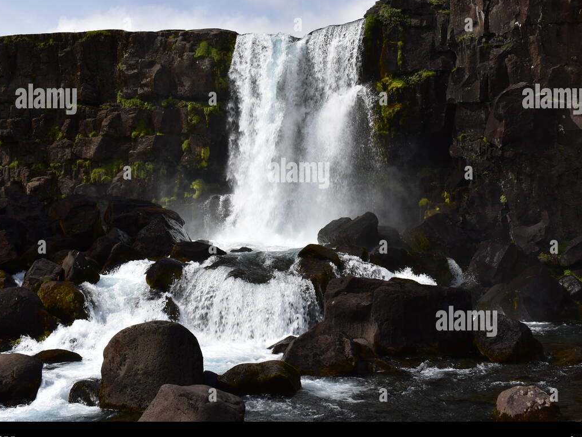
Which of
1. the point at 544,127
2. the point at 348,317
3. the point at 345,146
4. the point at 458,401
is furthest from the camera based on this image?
the point at 345,146

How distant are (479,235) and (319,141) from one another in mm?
10481

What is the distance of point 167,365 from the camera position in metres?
12.9

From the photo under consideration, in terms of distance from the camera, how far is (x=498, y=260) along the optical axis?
81.2 ft

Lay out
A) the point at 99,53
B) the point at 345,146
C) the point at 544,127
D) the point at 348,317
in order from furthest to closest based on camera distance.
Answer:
the point at 99,53
the point at 345,146
the point at 544,127
the point at 348,317

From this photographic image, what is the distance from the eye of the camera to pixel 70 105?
138 ft

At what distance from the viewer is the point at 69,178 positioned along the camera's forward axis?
135ft

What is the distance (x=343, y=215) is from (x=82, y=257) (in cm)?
1524

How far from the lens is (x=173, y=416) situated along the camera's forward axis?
10698 mm

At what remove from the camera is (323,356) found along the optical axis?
15584mm

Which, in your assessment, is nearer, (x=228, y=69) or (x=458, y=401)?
(x=458, y=401)

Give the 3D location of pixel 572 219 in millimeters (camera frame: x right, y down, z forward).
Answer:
(12049, 24, 27651)

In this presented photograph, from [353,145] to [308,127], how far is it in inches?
130

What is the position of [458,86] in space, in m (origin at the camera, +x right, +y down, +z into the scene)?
(7.96, -6.23, 30.46)

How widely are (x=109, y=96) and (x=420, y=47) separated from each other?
20409 millimetres

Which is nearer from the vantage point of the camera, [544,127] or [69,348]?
[69,348]

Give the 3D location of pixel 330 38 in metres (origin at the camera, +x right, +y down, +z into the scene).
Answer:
(2.22, -9.99, 35.74)

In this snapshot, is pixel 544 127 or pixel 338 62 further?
pixel 338 62

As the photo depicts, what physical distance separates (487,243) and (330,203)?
10.6 meters

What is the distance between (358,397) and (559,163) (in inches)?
730

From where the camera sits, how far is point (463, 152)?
100ft

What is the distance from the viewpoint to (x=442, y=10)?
33.8m

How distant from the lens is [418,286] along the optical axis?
58.1 feet
